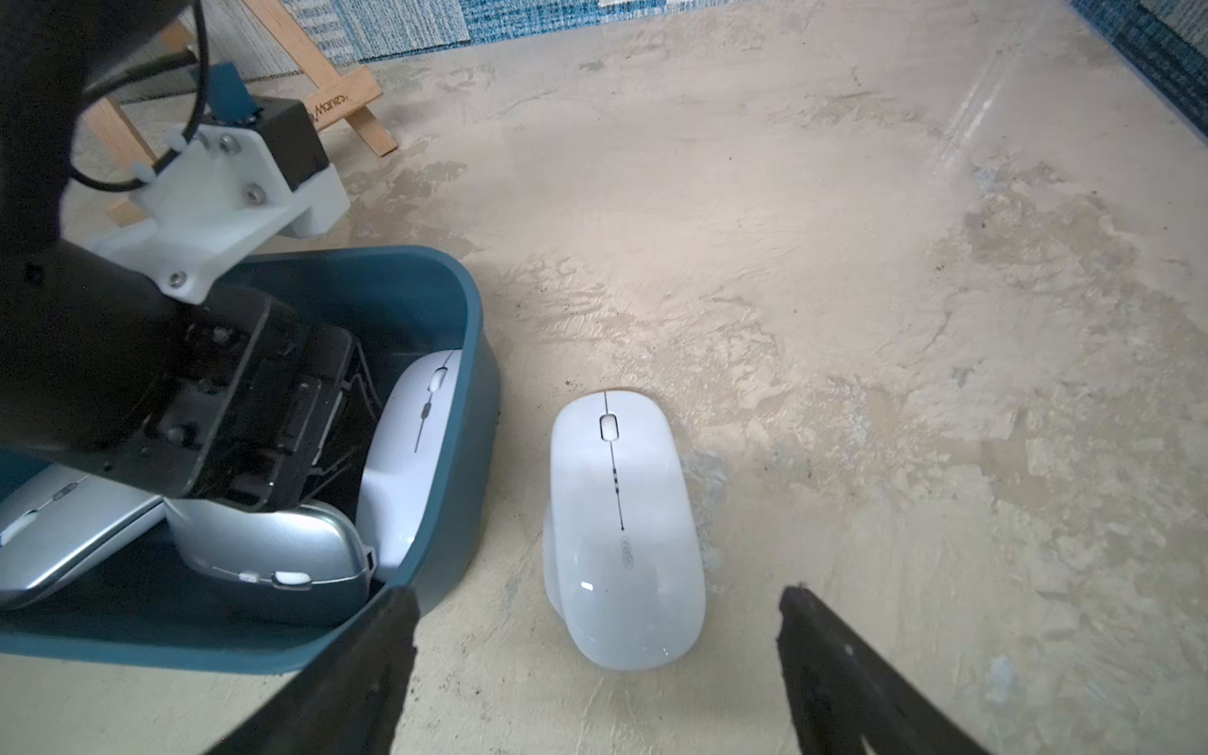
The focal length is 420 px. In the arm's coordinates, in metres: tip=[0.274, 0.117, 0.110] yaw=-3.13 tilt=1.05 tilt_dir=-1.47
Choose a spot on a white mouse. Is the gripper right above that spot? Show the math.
White mouse: pixel (409, 436)
Spot straight below the gripper: (627, 637)
Error right in the image ≈ -0.102 m
Error up in the image ≈ 0.076 m
Image right, in the arm's axes = (cos(yaw), sin(yaw)) = (cos(-3.13), sin(-3.13)) = (-1.000, -0.012)
Image up, in the arm's axes = (-sin(yaw), cos(yaw)) = (0.012, -1.000)
Move = error right * image right + error up * image up = -0.102 * (-1.000, -0.012) + 0.076 * (0.012, -1.000) = (0.103, -0.075) m
New position = tip + move = (0.274, 0.117) + (0.103, -0.075) = (0.377, 0.042) m
Distance to move = sqrt(0.103^2 + (-0.075)^2) = 0.127 m
Lined up (within 0.02 m)? 0.127 >= 0.02, so no
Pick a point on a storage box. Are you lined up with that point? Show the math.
Storage box: pixel (375, 281)
Spot straight below the gripper: (627, 637)
Error right in the image ≈ -0.124 m
Error up in the image ≈ 0.146 m
Image right, in the arm's axes = (cos(yaw), sin(yaw)) = (cos(-3.13), sin(-3.13)) = (-1.000, -0.012)
Image up, in the arm's axes = (-sin(yaw), cos(yaw)) = (0.012, -1.000)
Move = error right * image right + error up * image up = -0.124 * (-1.000, -0.012) + 0.146 * (0.012, -1.000) = (0.126, -0.145) m
New position = tip + move = (0.274, 0.117) + (0.126, -0.145) = (0.400, -0.028) m
Distance to move = sqrt(0.126^2 + (-0.145)^2) = 0.192 m
Lined up (within 0.02 m)? 0.192 >= 0.02, so no
